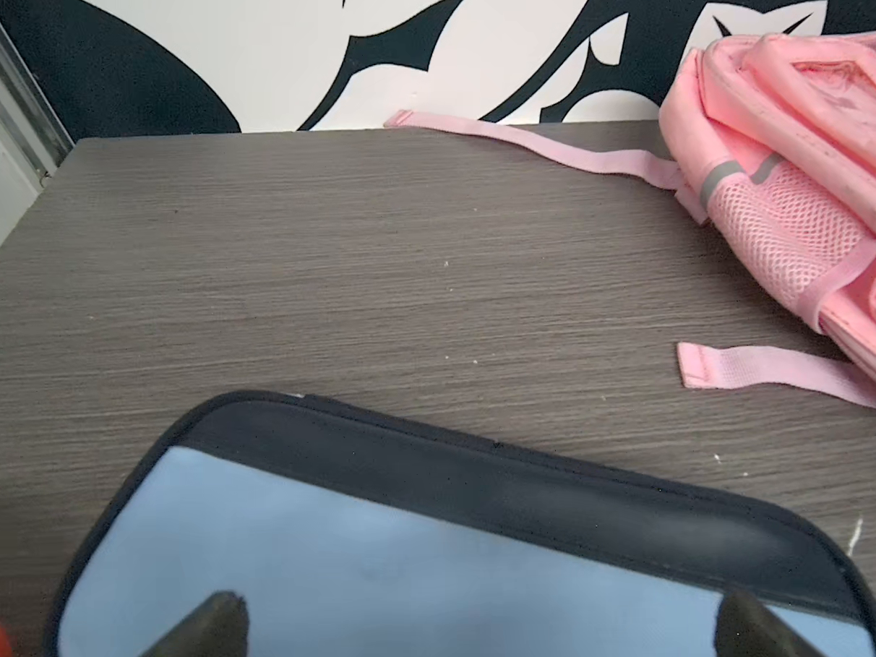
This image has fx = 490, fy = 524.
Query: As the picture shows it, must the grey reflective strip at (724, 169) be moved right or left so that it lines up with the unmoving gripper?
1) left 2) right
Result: 1
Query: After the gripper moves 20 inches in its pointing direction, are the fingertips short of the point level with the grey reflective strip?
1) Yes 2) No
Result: 2
